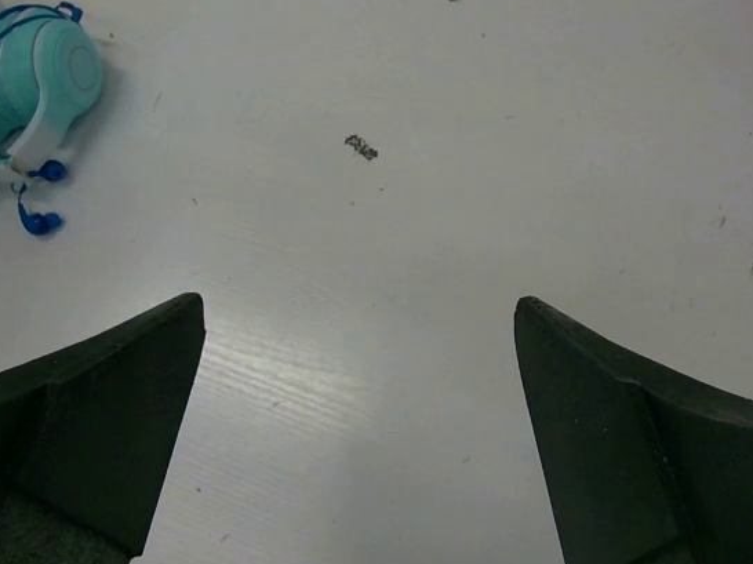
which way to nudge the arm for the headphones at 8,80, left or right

Left.

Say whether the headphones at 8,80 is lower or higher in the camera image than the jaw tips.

Higher.

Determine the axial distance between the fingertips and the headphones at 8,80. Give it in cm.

24.1 centimeters.

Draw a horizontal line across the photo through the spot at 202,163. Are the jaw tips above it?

No.

